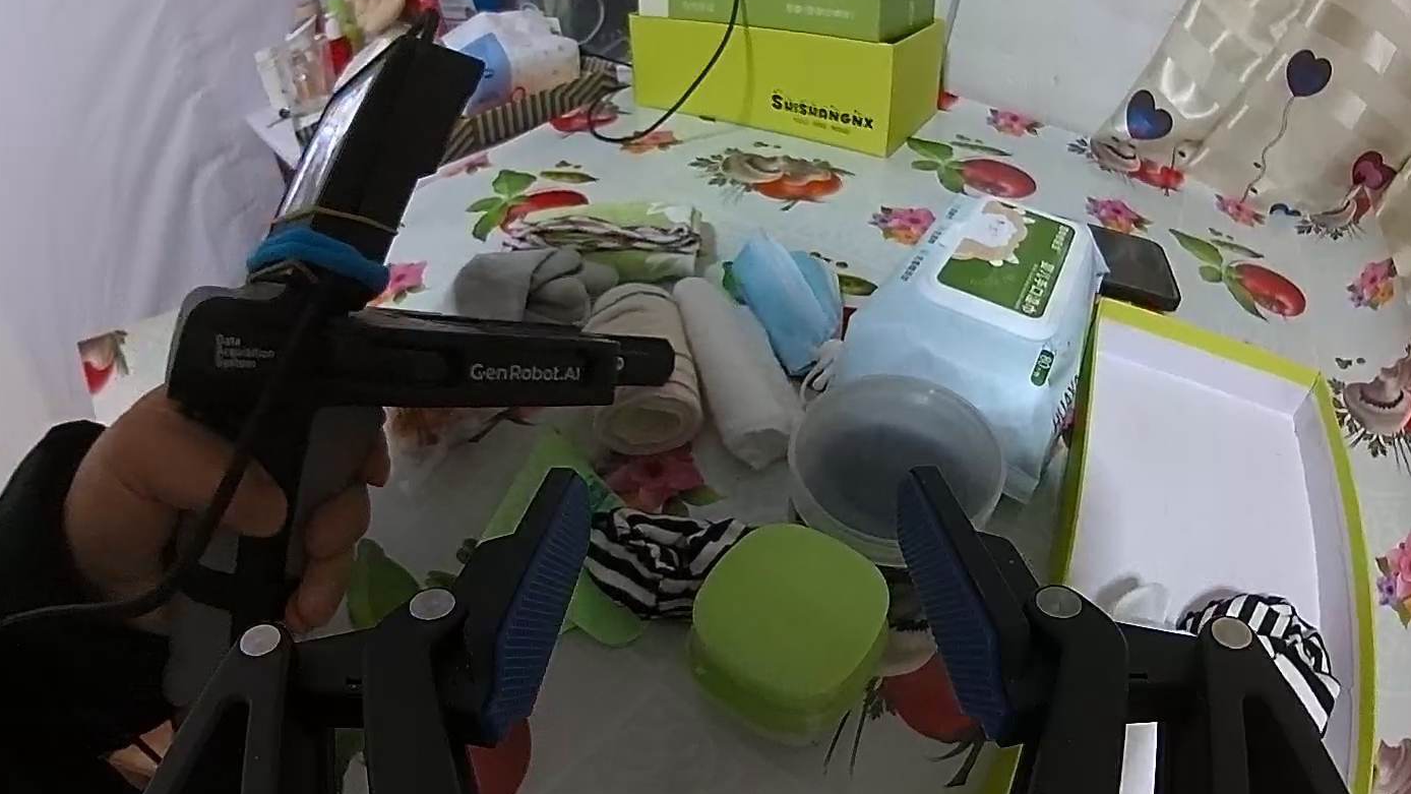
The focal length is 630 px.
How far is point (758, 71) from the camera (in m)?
0.510
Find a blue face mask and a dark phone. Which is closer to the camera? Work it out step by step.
Blue face mask: pixel (789, 289), depth ≈ 28.4 cm
Dark phone: pixel (1139, 275), depth ≈ 34.5 cm
Compare the depths: 28.4 < 34.5
Closer: blue face mask
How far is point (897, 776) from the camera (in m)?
0.156
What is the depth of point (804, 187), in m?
0.450
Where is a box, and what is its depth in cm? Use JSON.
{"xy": [856, 96], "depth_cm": 47.5}
